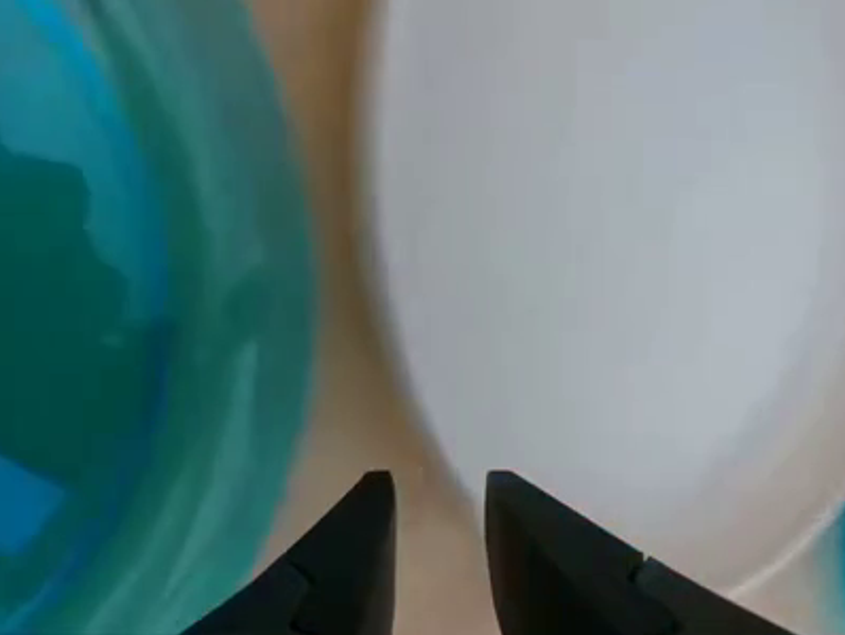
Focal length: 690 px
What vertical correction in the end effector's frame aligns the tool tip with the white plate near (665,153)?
4.9 cm up
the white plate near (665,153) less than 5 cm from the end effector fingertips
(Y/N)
N
